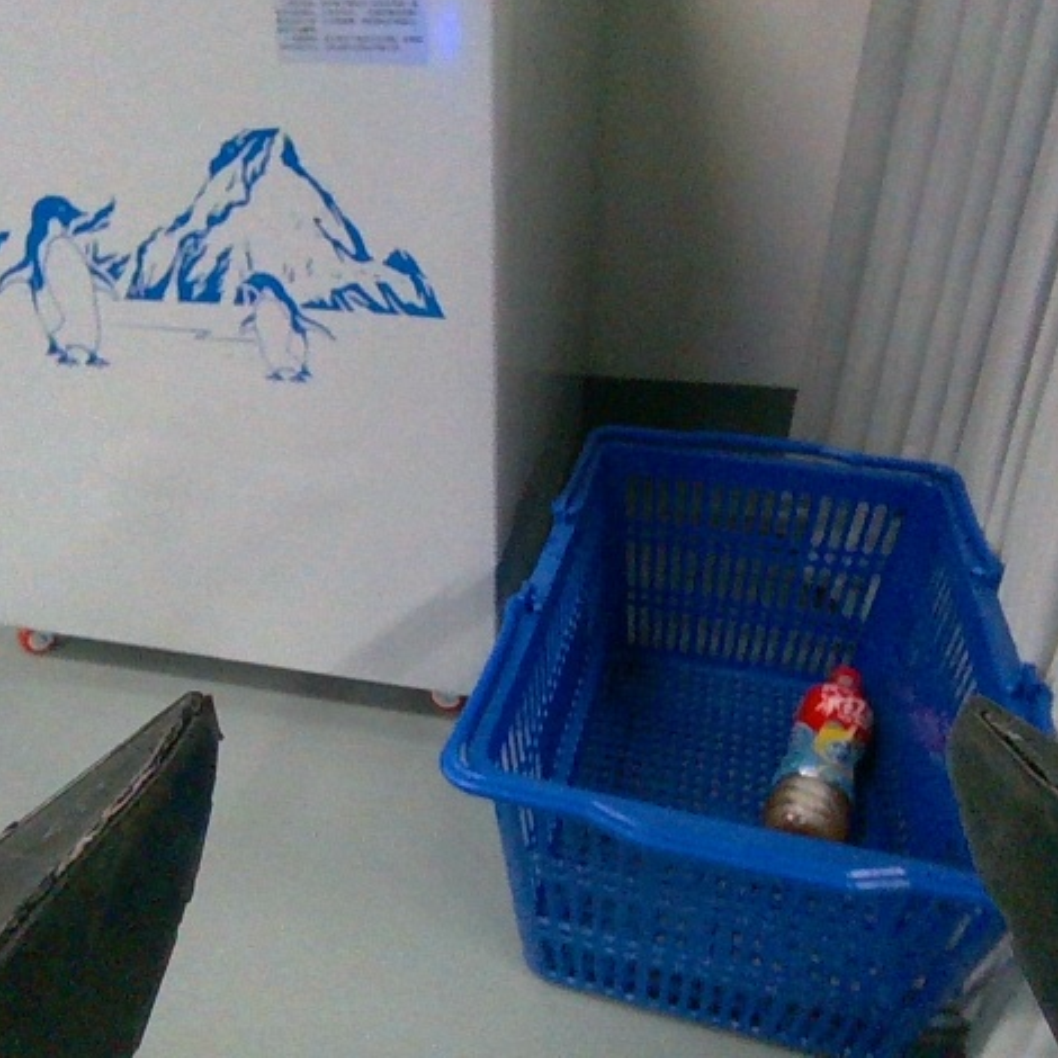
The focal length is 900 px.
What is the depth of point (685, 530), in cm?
83.6
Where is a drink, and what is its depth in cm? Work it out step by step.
Pixel: (820, 757)
Endpoints: (790, 742), (861, 758)
Size in the image = sqrt((861 - 790)^2 + (758 - 742)^2) = 73 px
Physical size ≈ 5.6 cm
Depth = focal length * physical size / size in the image = 900 * 5.6 / 73 = 69.0 cm
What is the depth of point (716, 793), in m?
0.762
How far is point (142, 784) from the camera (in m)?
0.083
